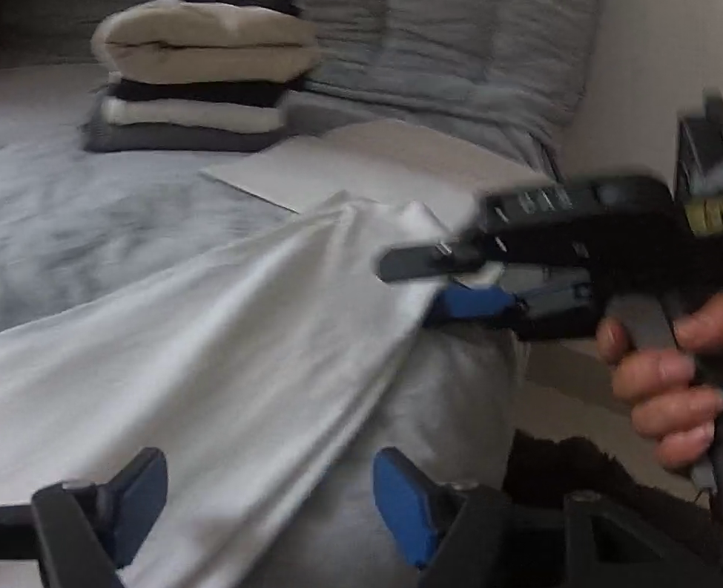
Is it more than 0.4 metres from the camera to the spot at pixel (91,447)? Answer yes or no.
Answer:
No.
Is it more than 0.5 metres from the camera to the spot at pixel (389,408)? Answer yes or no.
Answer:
No.
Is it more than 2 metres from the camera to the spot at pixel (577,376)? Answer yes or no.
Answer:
No.
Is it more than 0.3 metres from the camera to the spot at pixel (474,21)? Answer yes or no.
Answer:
Yes.
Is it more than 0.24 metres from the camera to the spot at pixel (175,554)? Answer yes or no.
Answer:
No.
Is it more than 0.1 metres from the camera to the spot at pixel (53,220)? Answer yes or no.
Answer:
Yes.
